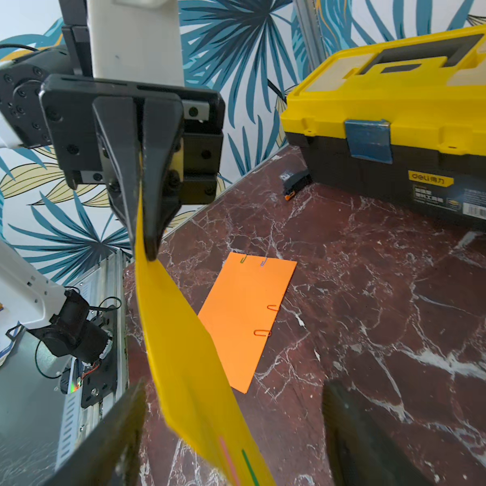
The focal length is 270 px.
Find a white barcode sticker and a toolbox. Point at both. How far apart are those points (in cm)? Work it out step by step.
White barcode sticker: pixel (472, 209), depth ≈ 34.1 cm
Toolbox: pixel (446, 124), depth ≈ 29.1 cm
Offset across the image ≈ 10.8 cm
Depth offset = 34.1 - 29.1 = 5.0 cm
Distance = √(offset across the image² + depth offset²) = √(10.8² + 5.0²) = 11.9 cm
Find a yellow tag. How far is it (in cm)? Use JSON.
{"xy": [424, 177], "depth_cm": 36.2}
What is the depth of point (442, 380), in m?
0.287
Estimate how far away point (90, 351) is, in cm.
51.1
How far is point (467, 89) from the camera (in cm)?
27.5
